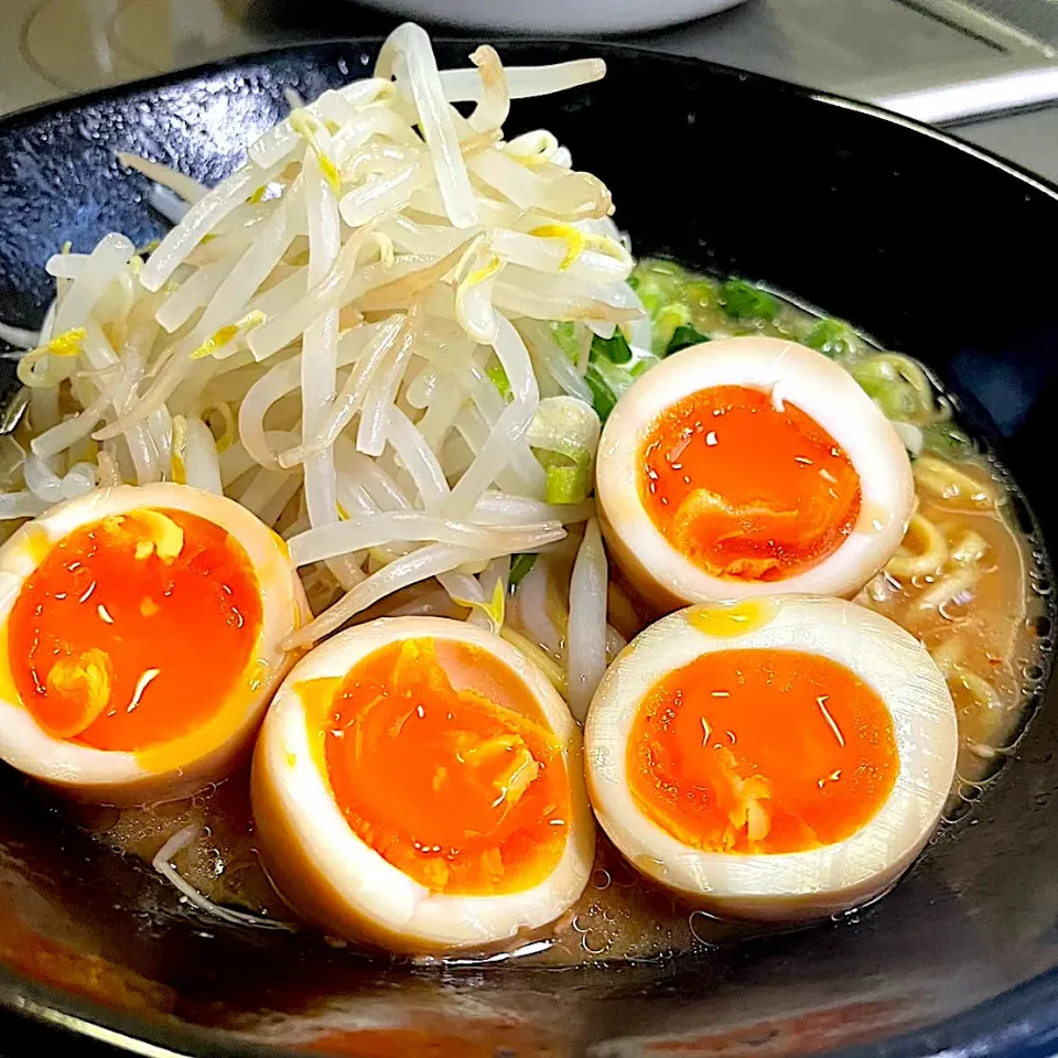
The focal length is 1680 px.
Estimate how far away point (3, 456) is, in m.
0.293
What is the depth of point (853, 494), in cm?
26.2
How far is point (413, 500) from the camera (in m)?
0.267
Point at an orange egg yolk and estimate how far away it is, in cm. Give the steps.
Location: (762, 753)
Edges: (627, 757), (896, 751)
Span in the image = √((896 - 627)² + (757 - 751)²) = 269 px
Physical span ≈ 3.6 cm
Depth = focal length × physical span / span in the image = 1680 × 3.6 / 269 = 22.5 cm
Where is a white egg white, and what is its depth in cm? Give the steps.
Location: (783, 871)
Edges: (587, 778), (954, 738)
Span in the image = √((954 - 587)² + (778 - 738)²) = 369 px
Physical span ≈ 5.0 cm
Depth = focal length × physical span / span in the image = 1680 × 5.0 / 369 = 22.8 cm
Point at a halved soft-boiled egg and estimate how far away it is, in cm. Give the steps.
Location: (770, 754)
Edges: (589, 760), (956, 747)
Span in the image = √((956 - 589)² + (760 - 747)²) = 367 px
Physical span ≈ 5.0 cm
Depth = focal length × physical span / span in the image = 1680 × 5.0 / 367 = 22.9 cm
